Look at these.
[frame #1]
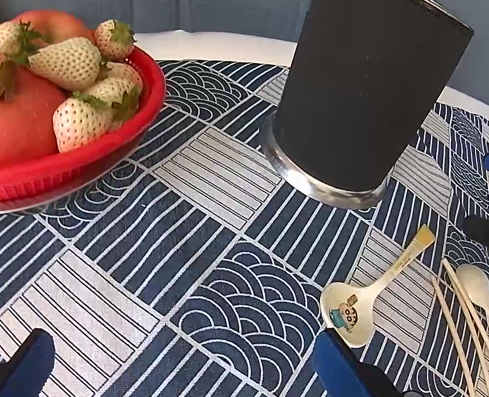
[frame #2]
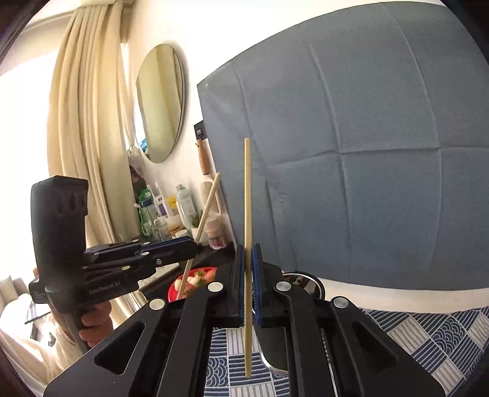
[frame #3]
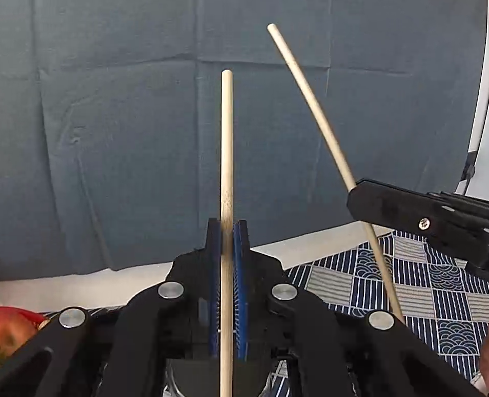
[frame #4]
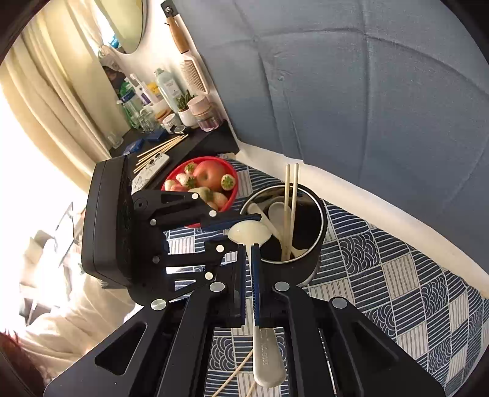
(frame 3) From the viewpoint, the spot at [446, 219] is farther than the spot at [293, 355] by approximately 55 millimetres.
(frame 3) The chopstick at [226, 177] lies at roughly 135 millimetres from the camera.
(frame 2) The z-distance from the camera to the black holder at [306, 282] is 247 millimetres.
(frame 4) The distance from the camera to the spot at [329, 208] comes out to 354 millimetres.
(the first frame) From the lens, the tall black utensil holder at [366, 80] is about 168 millimetres away.
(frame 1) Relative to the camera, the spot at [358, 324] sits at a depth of 177 millimetres.
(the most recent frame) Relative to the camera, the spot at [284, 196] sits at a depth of 215 millimetres.
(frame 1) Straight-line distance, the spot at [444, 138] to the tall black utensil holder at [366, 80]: 281 millimetres.
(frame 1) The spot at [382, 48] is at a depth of 151 millimetres.
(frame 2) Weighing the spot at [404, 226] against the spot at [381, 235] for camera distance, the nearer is the spot at [404, 226].
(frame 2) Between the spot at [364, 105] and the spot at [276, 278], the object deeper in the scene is the spot at [364, 105].
